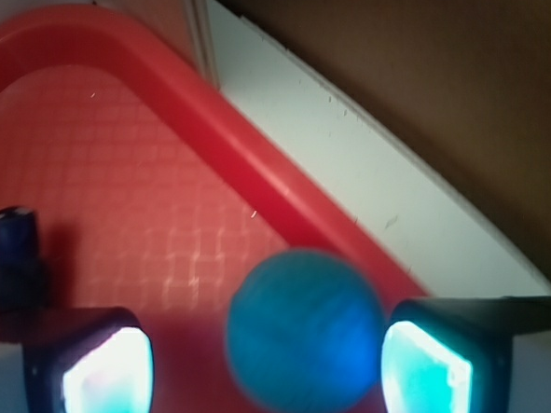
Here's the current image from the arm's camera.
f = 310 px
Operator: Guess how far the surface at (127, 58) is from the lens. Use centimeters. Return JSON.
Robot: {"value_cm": 10.6}
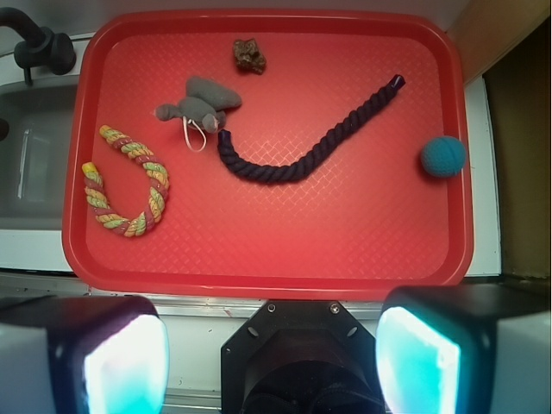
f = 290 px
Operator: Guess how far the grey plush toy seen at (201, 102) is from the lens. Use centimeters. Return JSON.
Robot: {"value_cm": 26.4}
